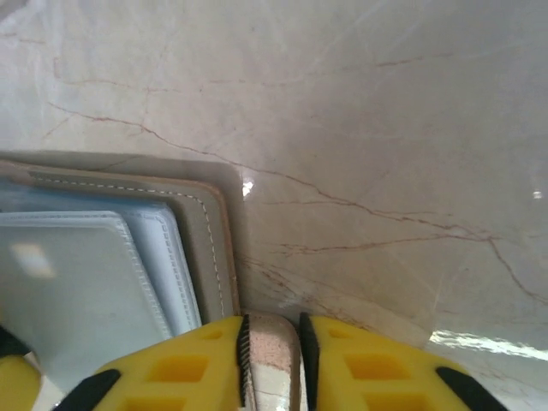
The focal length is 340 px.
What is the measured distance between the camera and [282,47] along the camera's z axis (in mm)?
60

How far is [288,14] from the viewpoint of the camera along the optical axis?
0.189 ft

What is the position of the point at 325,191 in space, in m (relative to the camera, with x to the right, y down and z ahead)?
(0.012, -0.003, 0.071)

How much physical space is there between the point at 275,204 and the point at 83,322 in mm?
83

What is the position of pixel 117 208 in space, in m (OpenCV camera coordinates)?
(-0.038, 0.000, 0.083)

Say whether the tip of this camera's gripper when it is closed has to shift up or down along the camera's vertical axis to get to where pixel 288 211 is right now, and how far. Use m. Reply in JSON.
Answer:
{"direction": "up", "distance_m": 0.034}

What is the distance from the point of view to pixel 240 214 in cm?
8.1

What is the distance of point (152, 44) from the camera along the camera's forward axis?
0.068 metres

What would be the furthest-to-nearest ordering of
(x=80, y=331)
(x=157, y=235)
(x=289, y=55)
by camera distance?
(x=80, y=331)
(x=157, y=235)
(x=289, y=55)

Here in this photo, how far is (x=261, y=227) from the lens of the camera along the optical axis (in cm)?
8.1

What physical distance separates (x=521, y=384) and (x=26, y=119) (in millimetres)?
141

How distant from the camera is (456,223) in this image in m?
0.065

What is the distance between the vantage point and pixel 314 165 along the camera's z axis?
6.9 cm

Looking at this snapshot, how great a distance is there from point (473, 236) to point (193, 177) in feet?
0.202

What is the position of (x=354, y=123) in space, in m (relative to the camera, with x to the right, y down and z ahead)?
(0.016, -0.015, 0.063)

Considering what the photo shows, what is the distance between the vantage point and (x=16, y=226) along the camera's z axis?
0.098 m

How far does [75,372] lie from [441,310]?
0.450 feet

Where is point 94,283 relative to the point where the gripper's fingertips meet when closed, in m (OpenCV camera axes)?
(-0.054, -0.012, 0.007)

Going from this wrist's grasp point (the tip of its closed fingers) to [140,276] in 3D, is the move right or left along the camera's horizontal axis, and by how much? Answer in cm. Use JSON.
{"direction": "left", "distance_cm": 3.7}

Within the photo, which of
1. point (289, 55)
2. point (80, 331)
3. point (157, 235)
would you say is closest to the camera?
point (289, 55)

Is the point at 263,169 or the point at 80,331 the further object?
the point at 80,331

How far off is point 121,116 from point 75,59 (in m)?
0.016

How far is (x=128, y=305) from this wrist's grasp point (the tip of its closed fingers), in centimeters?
4.5

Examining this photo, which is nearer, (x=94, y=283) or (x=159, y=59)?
(x=159, y=59)

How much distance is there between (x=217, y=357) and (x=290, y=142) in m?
0.046

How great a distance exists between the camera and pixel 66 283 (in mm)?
104

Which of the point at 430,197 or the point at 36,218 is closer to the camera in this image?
the point at 430,197
